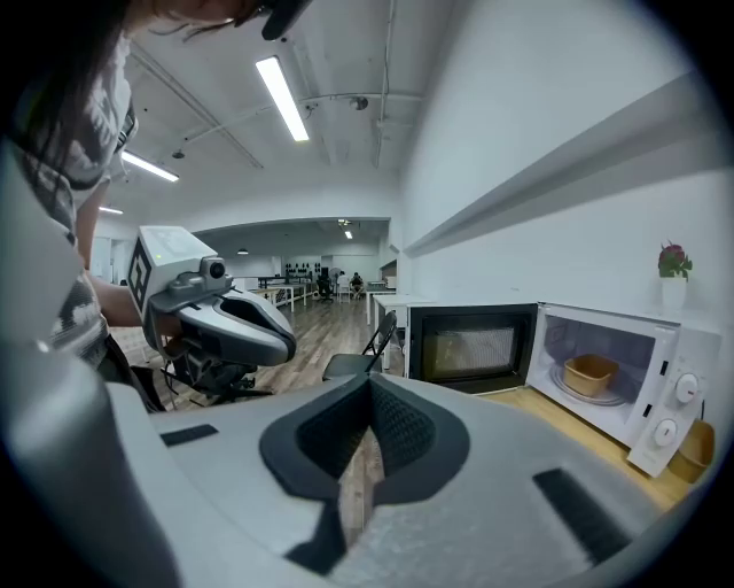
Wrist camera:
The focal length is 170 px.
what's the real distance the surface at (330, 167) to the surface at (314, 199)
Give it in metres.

0.767

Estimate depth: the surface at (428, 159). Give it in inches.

62.0

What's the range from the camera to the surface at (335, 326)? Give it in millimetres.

3593

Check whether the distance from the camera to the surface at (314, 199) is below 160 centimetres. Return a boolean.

False

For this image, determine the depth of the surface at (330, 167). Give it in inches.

120.5

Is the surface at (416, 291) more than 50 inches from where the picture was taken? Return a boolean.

True

